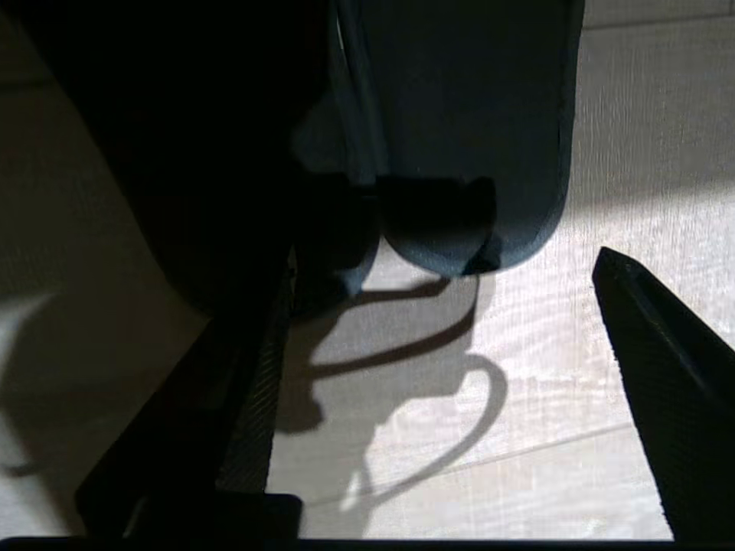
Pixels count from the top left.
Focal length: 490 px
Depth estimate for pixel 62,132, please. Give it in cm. 16.7 centimetres
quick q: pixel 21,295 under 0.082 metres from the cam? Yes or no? No
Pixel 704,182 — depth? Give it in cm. 20.9 centimetres
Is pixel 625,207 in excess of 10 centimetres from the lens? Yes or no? Yes
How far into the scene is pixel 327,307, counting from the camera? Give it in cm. 18.3 centimetres
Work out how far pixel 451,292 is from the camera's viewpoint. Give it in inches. 8.2 inches
